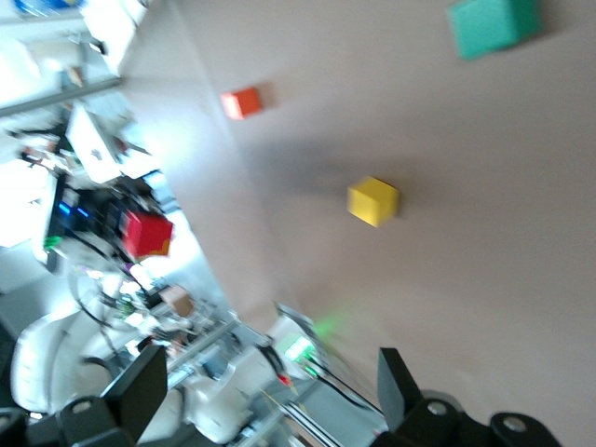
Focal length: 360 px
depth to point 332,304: 88.5 cm.
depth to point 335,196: 67.5 cm.
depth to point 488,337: 54.5 cm.
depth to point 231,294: 157.8 cm.
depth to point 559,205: 38.2 cm.
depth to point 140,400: 12.5 cm.
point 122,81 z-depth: 134.6 cm.
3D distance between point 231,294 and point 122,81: 95.1 cm.
